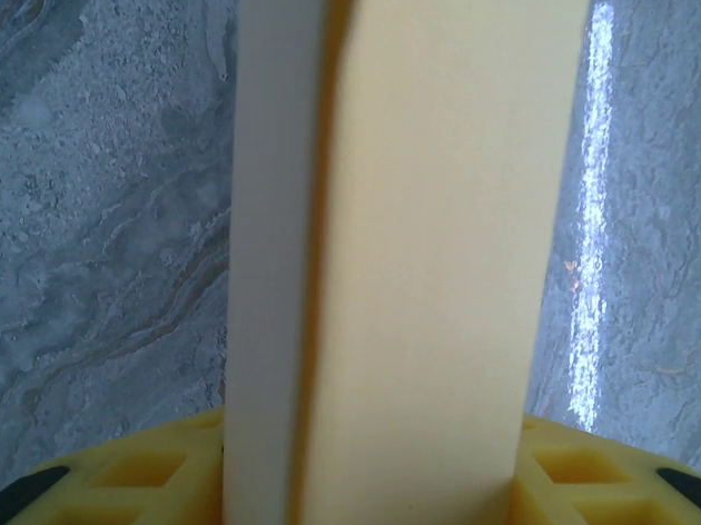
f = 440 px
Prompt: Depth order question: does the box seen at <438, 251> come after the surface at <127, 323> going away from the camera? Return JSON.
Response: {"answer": false}

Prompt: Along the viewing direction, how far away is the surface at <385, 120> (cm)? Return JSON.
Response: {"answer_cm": 4.5}

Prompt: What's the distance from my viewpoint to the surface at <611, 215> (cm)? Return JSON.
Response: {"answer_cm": 15.8}

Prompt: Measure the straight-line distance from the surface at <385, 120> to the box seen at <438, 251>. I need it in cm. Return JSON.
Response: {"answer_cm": 1.5}

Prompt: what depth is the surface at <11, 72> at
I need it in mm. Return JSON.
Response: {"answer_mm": 164}

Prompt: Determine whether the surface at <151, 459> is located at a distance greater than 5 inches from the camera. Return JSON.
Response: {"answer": false}

